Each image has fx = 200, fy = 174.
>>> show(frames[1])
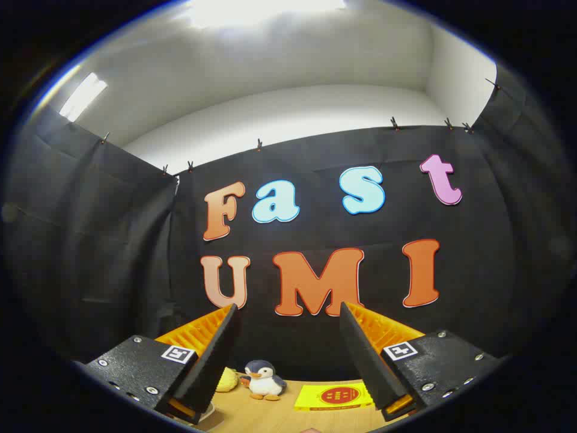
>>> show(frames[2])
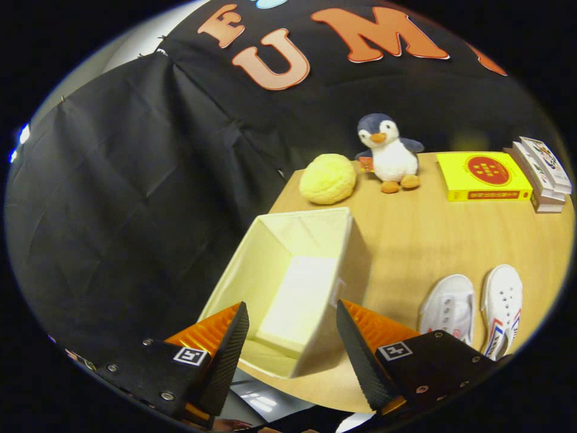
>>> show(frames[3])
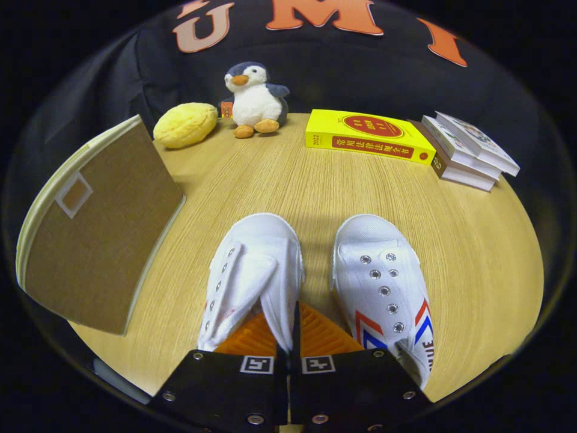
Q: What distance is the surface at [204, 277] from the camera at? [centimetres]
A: 19.2
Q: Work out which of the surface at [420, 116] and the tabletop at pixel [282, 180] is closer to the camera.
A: tabletop at pixel [282, 180]
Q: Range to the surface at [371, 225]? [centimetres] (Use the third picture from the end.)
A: 69.2
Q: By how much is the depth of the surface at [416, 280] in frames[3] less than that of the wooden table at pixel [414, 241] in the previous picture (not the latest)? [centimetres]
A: 20.4
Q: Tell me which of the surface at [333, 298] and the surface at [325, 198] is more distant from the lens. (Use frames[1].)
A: surface at [325, 198]
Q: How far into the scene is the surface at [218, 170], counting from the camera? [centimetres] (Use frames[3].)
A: 33.2
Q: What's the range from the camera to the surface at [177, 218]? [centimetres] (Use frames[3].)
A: 25.9
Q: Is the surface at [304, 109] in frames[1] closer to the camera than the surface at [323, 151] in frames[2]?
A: No
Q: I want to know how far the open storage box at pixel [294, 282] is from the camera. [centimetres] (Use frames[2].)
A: 40.7
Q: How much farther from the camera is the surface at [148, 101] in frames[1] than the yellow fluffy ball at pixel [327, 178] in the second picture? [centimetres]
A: 105.7
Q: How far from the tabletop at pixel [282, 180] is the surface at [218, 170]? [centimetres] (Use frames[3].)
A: 12.7
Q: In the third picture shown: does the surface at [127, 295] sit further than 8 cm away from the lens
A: Yes
